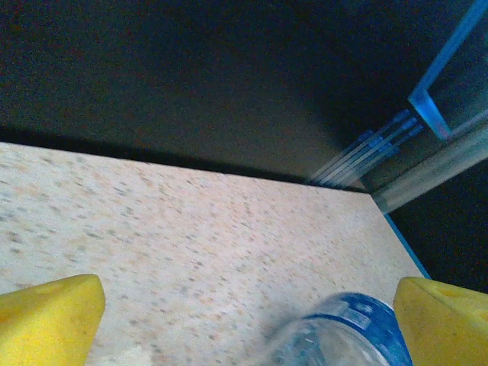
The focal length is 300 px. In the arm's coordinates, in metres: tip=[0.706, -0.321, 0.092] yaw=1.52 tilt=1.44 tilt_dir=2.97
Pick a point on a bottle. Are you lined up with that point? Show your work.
Bottle: at (351, 328)
Where the gripper would land, going straight down: (142, 357)
Error right in the picture ~ 0.080 m
Error up in the picture ~ 0.020 m
Picture right, in the arm's axes = (cos(yaw), sin(yaw)) = (cos(1.52), sin(1.52)) = (0.051, 0.999)
Picture up, in the arm's axes = (-sin(yaw), cos(yaw)) = (-0.999, 0.051)
Move = error right * picture right + error up * picture up = 0.080 * (0.051, 0.999) + 0.020 * (-0.999, 0.051) = (-0.016, 0.081) m
Goal = tip + move = (0.706, -0.321) + (-0.016, 0.081) = (0.690, -0.240) m
Length of the move = sqrt((-0.016)**2 + 0.081**2) = 0.083 m
Lined up (within 0.02 m)? 0.083 >= 0.02, so no
